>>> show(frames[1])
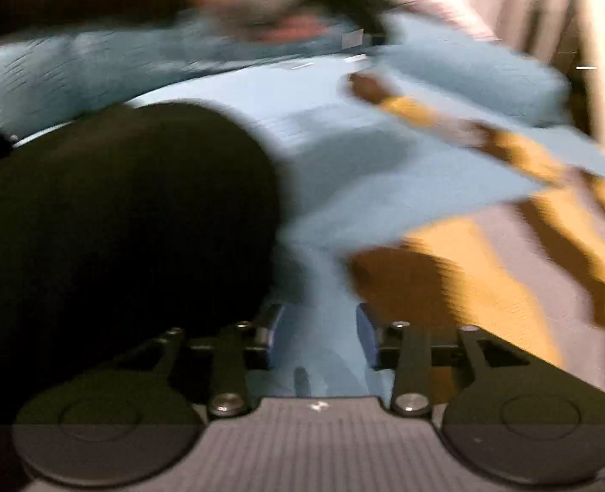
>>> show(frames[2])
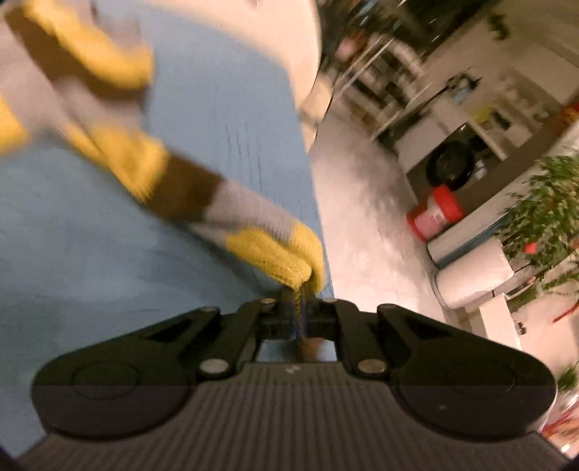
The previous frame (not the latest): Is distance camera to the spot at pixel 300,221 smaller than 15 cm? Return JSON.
{"value": false}
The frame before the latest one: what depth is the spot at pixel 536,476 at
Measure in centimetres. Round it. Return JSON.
{"value_cm": 3}
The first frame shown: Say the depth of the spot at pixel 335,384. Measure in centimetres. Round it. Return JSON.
{"value_cm": 15}
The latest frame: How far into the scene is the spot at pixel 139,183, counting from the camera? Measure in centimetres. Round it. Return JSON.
{"value_cm": 18}
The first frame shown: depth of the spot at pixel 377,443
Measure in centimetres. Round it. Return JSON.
{"value_cm": 5}
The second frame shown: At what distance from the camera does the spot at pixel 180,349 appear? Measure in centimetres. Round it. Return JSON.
{"value_cm": 6}
